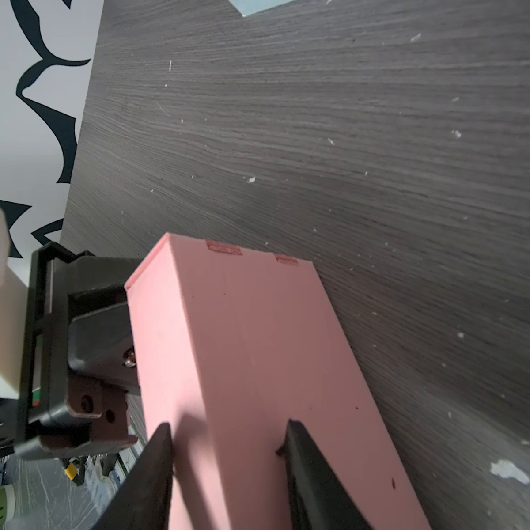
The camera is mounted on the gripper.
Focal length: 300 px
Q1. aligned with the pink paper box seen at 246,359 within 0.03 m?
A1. yes

